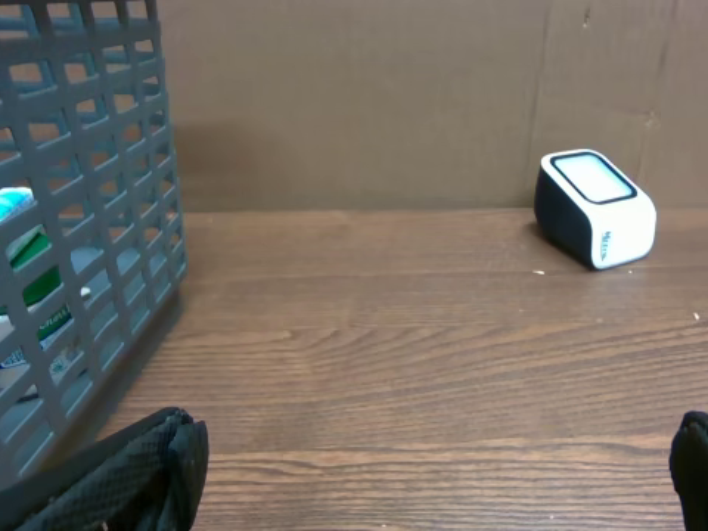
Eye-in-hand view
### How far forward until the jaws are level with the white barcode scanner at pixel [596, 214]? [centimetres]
37.3 centimetres

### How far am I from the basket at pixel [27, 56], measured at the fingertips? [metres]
0.248 metres

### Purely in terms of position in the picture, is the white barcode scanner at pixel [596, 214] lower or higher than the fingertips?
Higher

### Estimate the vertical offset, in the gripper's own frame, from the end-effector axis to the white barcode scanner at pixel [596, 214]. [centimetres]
Down 8.8 centimetres

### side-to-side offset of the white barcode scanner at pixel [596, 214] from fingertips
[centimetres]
Right 16.6 centimetres

